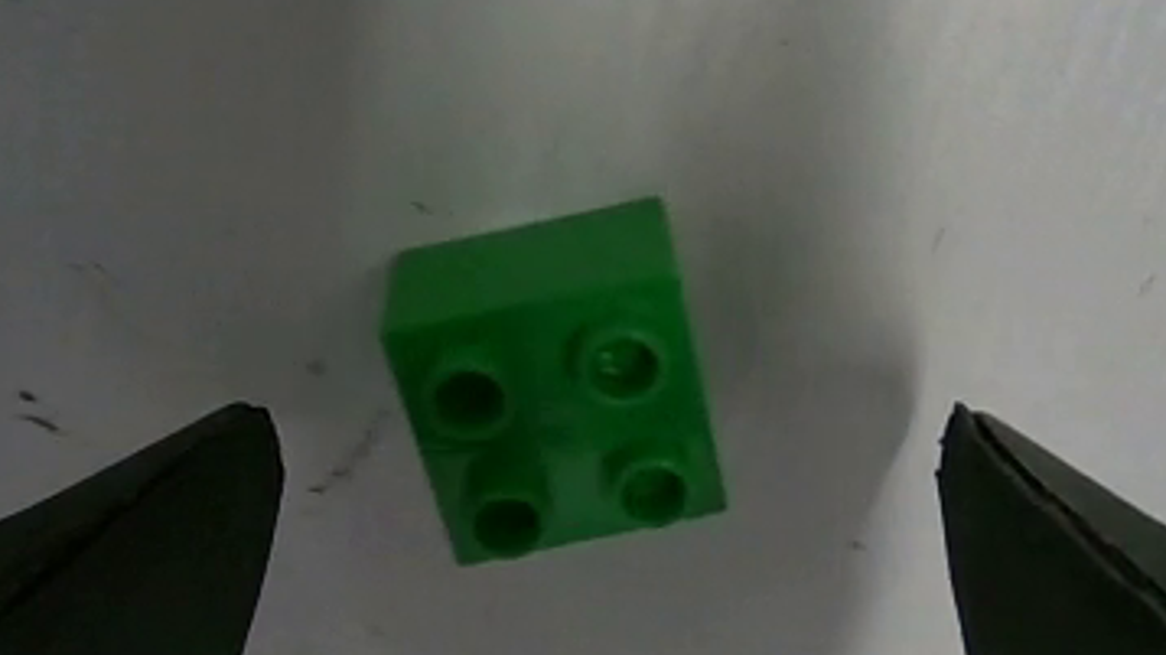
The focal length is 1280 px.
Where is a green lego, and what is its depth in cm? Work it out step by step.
Pixel: (539, 340)
Edges: (514, 230), (580, 540)
Size in the image = sqrt((580 - 514)**2 + (540 - 230)**2) = 317 px
Real size ~ 3.5 cm
Distance from the camera = focal length * real size / size in the image = 1280 * 3.5 / 317 = 14.1 cm
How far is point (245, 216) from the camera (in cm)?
14.3
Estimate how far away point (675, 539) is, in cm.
16.9
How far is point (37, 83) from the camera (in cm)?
13.4
